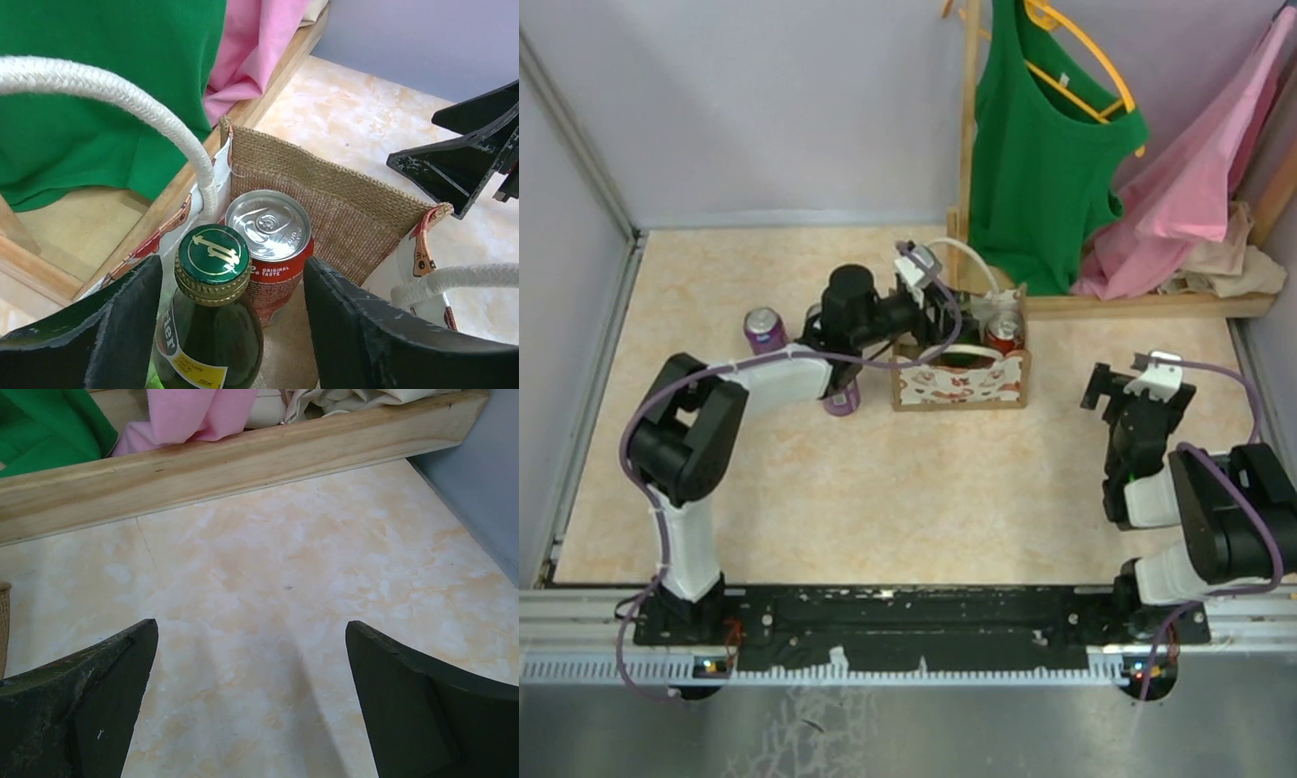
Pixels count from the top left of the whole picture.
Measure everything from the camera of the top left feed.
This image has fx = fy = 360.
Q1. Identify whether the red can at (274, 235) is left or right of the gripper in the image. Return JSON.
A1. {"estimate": "right"}

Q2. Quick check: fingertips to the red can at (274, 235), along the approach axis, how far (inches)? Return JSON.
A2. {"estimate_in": 2.0}

